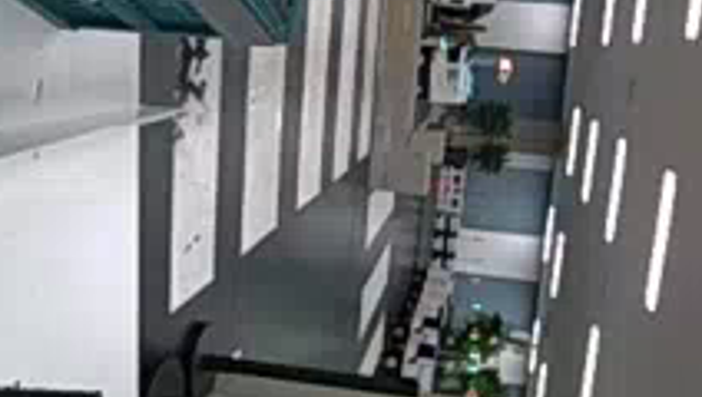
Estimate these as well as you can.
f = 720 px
### What is the distance between the camera and the spot at <144, 269>? [centimetres] Number only.
235

### Which sits closer to the camera, the spot at <319, 150> or the spot at <173, 153>, in this frame?
spot at <173, 153>

### What's the as-the-crow-flies distance from the spot at <144, 269> to the spot at <534, 104>? [centimetres] Number only.
1202

### does the spot at <81, 292> sit further than 30 centimeters away from the lens
Return a boolean.
True

